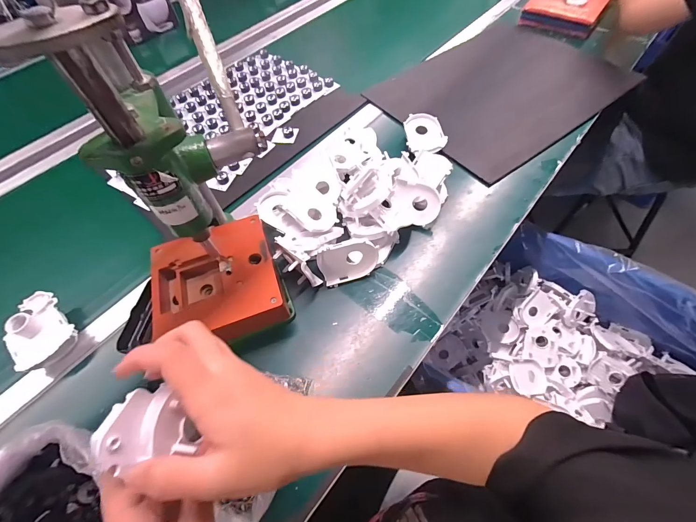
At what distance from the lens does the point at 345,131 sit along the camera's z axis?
60.5cm

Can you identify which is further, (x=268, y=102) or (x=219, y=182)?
(x=268, y=102)

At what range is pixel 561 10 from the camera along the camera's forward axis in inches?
29.83

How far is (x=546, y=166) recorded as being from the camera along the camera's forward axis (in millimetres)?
562

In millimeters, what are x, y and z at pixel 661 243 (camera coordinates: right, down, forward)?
(1382, -79, 1412)

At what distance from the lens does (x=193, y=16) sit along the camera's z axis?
29.5 centimetres

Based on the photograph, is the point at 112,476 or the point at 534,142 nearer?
the point at 112,476

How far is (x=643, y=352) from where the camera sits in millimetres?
647

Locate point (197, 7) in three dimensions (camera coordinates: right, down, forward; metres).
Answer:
(-0.139, -0.235, 0.297)

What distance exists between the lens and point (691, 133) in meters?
0.681

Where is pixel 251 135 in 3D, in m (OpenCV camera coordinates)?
(-0.090, -0.118, 0.300)

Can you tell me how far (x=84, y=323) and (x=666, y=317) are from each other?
0.987 m

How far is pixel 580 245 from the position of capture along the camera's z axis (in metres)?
0.643

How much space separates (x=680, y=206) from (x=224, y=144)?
6.055 feet

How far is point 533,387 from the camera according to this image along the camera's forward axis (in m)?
0.606

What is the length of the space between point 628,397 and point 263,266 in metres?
0.679

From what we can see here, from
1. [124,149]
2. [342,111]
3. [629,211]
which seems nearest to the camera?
[124,149]

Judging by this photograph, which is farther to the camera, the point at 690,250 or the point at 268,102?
the point at 690,250

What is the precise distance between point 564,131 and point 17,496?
2.906ft

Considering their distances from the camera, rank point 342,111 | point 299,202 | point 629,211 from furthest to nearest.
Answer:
point 629,211 > point 342,111 > point 299,202

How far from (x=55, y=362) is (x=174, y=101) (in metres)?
0.549

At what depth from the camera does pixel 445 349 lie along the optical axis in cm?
75.2

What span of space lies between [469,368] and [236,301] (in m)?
0.581
